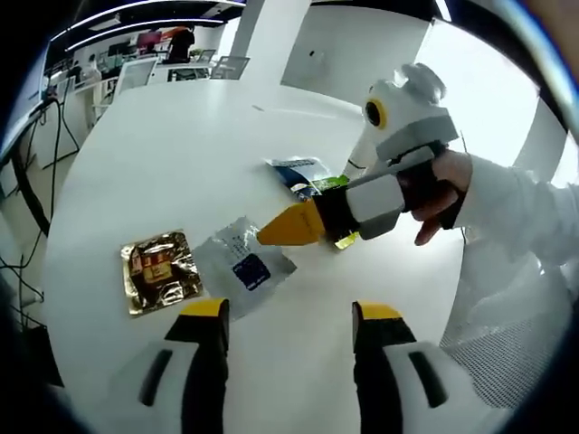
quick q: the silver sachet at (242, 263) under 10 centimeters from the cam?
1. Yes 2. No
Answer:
2
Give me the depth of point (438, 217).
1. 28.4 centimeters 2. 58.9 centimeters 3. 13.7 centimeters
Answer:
3
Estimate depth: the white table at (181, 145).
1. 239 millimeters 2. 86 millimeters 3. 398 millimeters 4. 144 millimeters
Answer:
1
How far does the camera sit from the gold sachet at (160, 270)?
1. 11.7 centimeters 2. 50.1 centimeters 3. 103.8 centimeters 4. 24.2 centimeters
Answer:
1
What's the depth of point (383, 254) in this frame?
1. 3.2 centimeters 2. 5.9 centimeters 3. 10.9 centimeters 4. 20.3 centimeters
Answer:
4
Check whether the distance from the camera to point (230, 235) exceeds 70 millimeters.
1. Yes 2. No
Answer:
1
